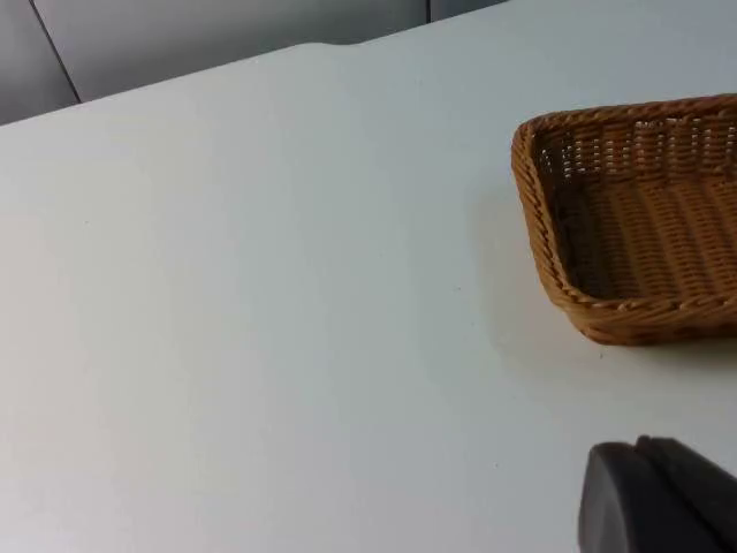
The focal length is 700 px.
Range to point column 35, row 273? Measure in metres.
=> Roughly 0.584 metres.
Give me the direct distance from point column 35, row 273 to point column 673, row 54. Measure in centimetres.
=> It's about 60.1 centimetres.
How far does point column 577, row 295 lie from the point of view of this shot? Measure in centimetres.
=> It's about 43.5 centimetres away.
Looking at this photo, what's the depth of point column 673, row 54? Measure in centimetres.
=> About 66.8 centimetres.
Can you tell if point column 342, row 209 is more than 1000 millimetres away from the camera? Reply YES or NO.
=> NO.
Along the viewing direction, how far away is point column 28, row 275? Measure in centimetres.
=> Estimated at 58.4 centimetres.
